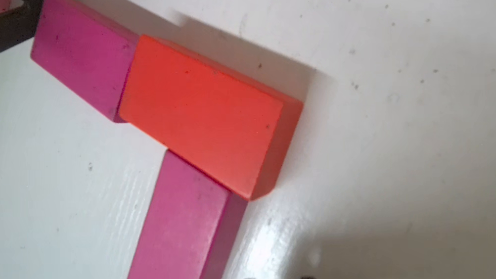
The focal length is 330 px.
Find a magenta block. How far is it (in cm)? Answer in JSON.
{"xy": [194, 213], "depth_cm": 10.2}
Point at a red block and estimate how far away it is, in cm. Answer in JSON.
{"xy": [224, 120], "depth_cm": 9.4}
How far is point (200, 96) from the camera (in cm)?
9.7
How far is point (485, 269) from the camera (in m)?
0.084
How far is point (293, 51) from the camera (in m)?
0.103
